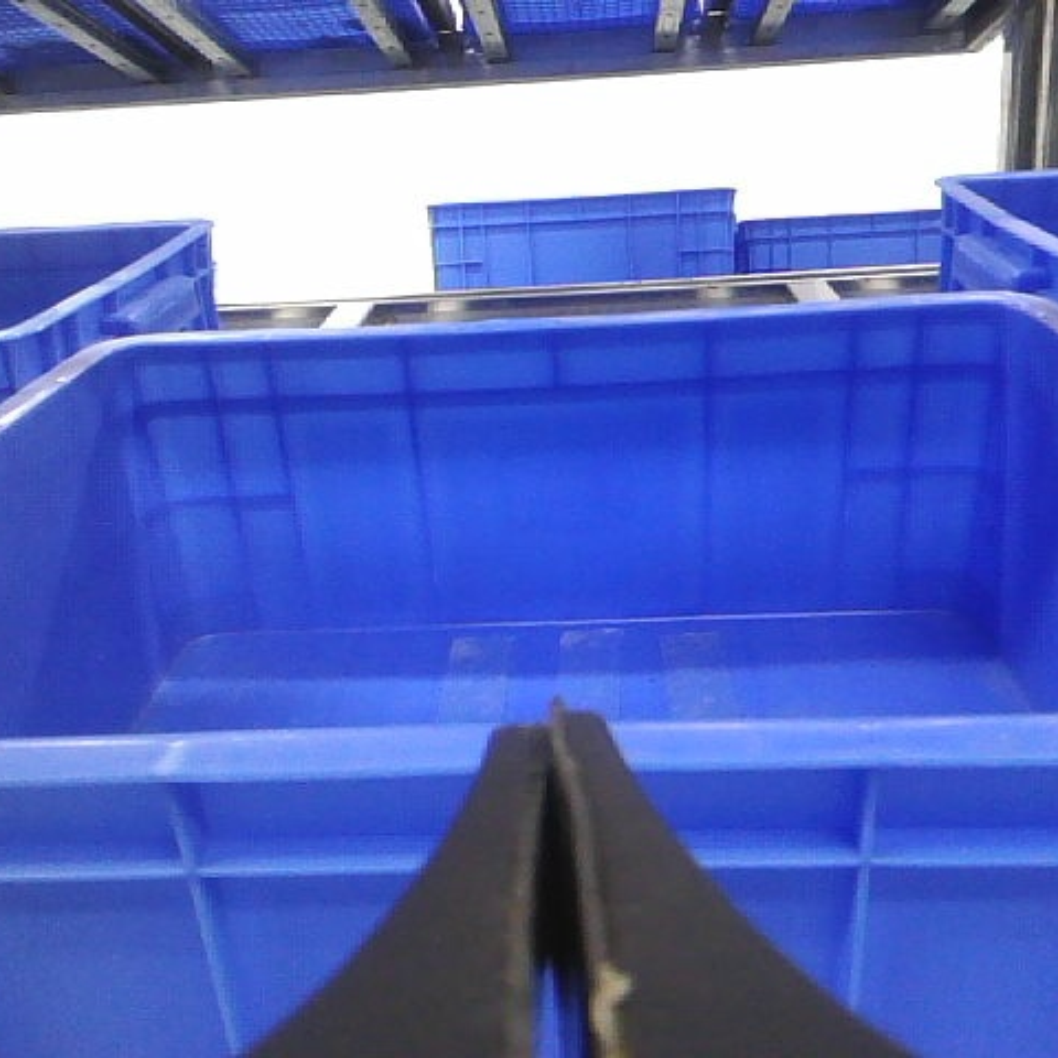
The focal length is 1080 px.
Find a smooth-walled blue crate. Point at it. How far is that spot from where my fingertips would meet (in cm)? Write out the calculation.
Where the fingertips would meet: at (550, 799), depth ~ 11.7 cm
Smooth-walled blue crate: at (664, 232), depth ~ 140.5 cm
Ahead = object depth - fingertip depth = 140.5 - 11.7 = 128.8 cm
Right of the fingertips ~ 15.6 cm
Down from the fingertips ~ -38.7 cm
Distance = sqrt(ahead**2 + right**2 + down**2) = sqrt(128.8**2 + 15.6**2 + (-38.7)**2) = 135.4 cm
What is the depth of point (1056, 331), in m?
0.427
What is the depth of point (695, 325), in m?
0.478
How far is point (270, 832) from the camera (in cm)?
22.3
